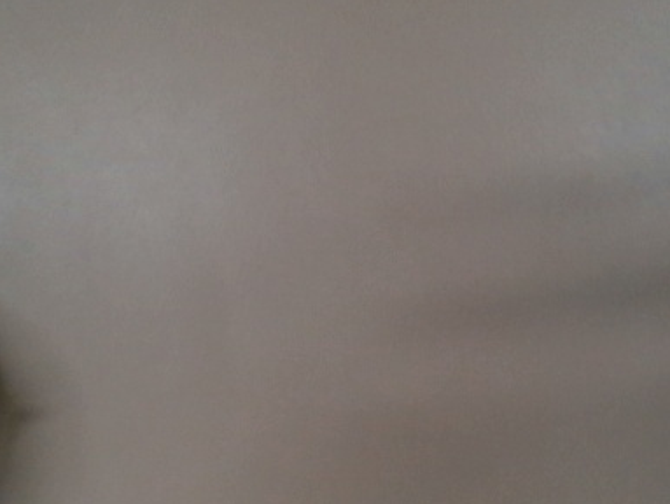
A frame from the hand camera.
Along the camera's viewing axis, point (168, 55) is 53 cm out.
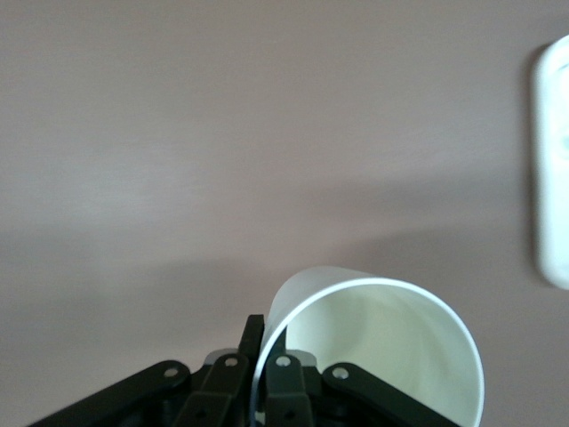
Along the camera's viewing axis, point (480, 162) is 30 cm out.
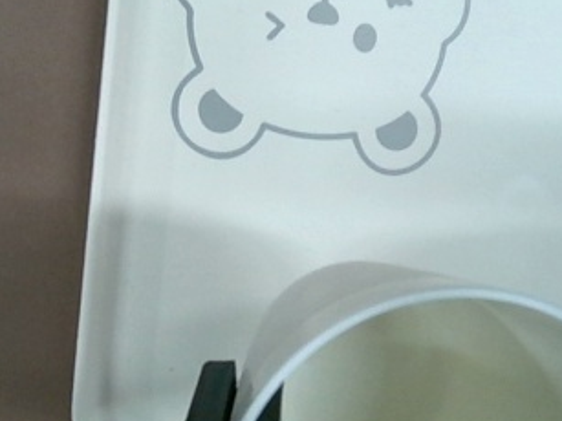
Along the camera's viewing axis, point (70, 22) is 23 cm out.
